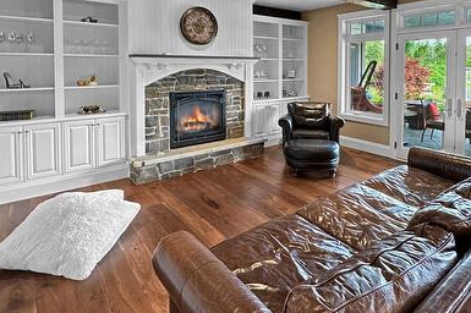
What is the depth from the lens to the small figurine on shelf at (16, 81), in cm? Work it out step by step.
Edges: (5, 85), (29, 85)
Physical size across the view ≈ 29.1 cm
Size in the image = 29 - 5 = 24 px
Focal length ≈ 360 px
Depth = focal length · physical size / size in the image = 360 · 29.1 / 24 = 436.5 cm
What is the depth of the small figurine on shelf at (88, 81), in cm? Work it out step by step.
Edges: (76, 83), (98, 79)
Physical size across the view ≈ 31.8 cm
Size in the image = √((98 - 76)² + (83 - 79)²) = 22 px
Depth = focal length · physical size / size in the image = 360 · 31.8 / 22 = 520.4 cm
